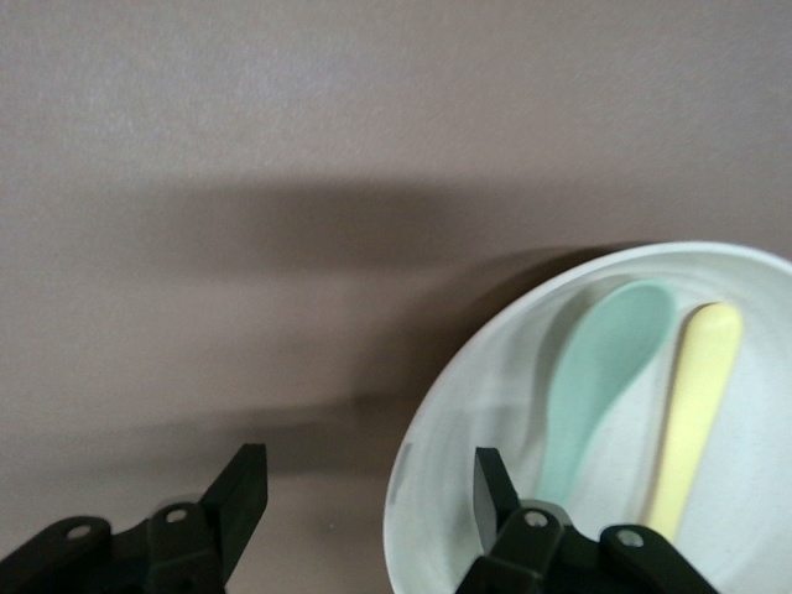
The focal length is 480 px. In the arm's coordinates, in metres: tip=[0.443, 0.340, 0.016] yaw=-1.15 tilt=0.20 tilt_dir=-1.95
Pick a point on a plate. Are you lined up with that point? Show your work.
Plate: at (496, 396)
Where the gripper would land: (364, 450)
Error right in the image ~ 0.052 m
Error up in the image ~ 0.019 m
Image right, in the arm's axes = (cos(yaw), sin(yaw)) = (cos(-1.15), sin(-1.15)) = (0.408, -0.913)
Image up, in the arm's axes = (-sin(yaw), cos(yaw)) = (0.913, 0.408)
Move = error right * image right + error up * image up = 0.052 * (0.408, -0.913) + 0.019 * (0.913, 0.408) = (0.039, -0.040) m
New position = tip + move = (0.443, 0.340) + (0.039, -0.040) = (0.482, 0.300) m
Distance to move = sqrt(0.039**2 + (-0.040)**2) = 0.056 m
Lined up (within 0.02 m)? 0.056 >= 0.02, so no
